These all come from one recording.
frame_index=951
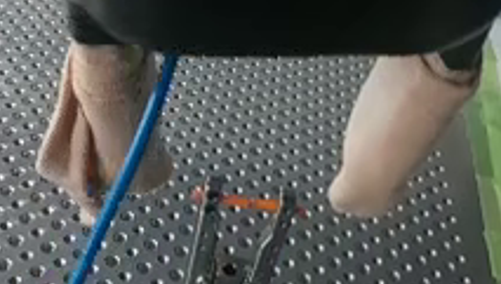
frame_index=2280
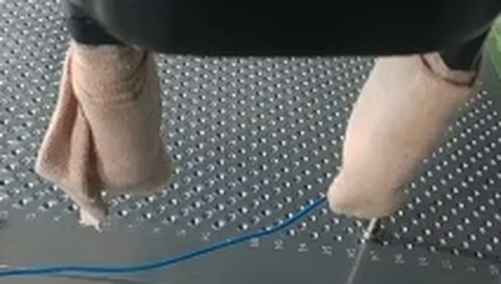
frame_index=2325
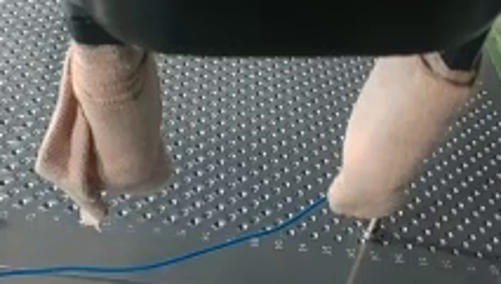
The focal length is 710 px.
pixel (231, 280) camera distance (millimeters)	545
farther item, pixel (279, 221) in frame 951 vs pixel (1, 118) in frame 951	pixel (1, 118) in frame 951
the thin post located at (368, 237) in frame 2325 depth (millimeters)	607
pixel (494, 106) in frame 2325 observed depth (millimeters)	811
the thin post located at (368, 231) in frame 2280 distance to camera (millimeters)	606
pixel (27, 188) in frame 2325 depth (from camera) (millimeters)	582
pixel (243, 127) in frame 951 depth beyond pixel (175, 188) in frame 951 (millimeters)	78
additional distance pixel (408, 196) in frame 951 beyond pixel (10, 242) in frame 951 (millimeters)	115
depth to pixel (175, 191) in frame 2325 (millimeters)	612
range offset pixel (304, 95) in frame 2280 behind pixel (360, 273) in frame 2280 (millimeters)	190
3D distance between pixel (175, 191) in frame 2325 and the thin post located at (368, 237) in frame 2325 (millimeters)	168
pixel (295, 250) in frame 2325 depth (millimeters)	582
